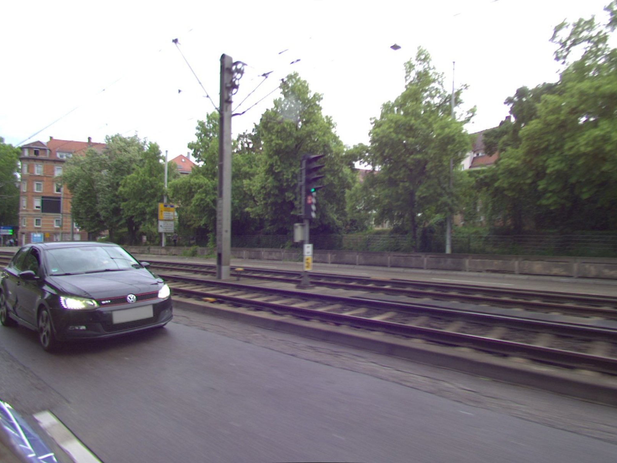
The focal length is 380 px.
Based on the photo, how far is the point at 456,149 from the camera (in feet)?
55.1

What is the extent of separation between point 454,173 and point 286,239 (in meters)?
17.5

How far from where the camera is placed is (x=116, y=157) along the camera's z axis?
46.5 metres

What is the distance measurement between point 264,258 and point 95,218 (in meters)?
34.1

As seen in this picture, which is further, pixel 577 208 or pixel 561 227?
pixel 561 227

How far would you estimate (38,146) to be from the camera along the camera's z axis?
7977 centimetres

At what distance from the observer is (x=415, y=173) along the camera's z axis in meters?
19.9

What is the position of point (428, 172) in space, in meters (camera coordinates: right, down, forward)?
(6.88, -3.28, 21.81)

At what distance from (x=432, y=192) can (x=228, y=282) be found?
38.1 feet

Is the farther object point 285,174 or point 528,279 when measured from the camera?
point 285,174

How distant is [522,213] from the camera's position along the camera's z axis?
889 inches

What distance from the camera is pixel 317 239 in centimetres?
3180

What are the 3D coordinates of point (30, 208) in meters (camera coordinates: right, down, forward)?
(-54.68, -4.45, 77.53)

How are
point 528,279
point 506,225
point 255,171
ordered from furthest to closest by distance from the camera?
point 255,171 > point 506,225 > point 528,279

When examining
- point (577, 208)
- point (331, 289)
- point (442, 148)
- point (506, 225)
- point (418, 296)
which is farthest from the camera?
point (506, 225)

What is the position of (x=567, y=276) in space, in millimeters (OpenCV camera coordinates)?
(10301, 1745, 14968)

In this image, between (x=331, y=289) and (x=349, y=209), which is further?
(x=349, y=209)

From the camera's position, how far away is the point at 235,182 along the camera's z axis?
35499mm

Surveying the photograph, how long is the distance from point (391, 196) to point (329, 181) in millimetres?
6474

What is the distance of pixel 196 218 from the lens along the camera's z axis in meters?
34.2

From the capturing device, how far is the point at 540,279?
596 inches

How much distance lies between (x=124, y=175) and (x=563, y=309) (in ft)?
170

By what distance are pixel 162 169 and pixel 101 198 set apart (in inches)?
415
